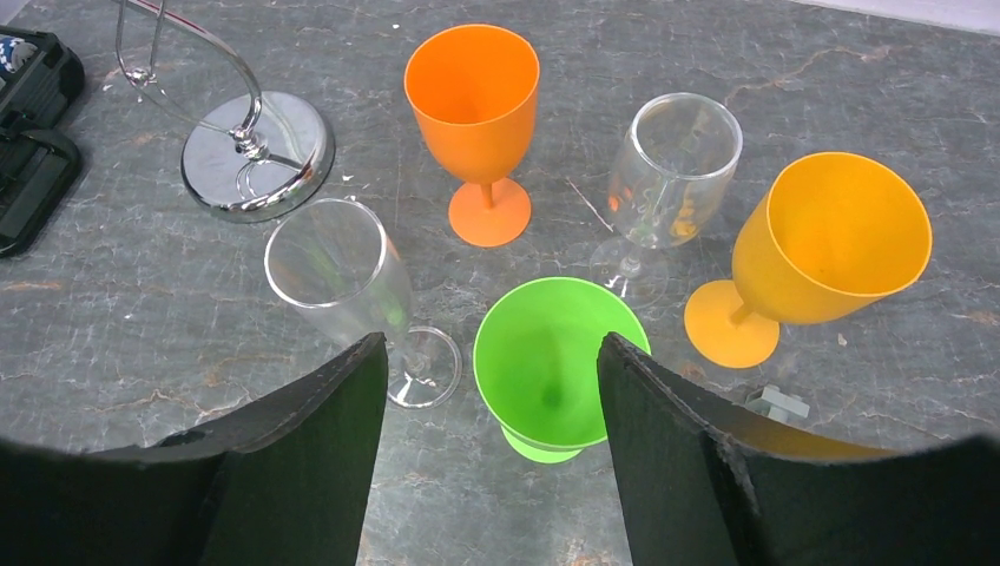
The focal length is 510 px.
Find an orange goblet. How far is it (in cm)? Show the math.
Pixel: (473, 67)
Opposite edges: (421, 131), (530, 139)
Span in the image = sqrt((530 - 421)^2 + (139 - 131)^2) = 109 px
Real span: about 7.2 cm
Distance from the camera = focal length * real span / span in the image = 510 * 7.2 / 109 = 33.7 cm
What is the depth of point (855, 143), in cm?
47.1
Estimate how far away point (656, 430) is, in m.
0.094
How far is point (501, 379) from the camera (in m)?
0.287
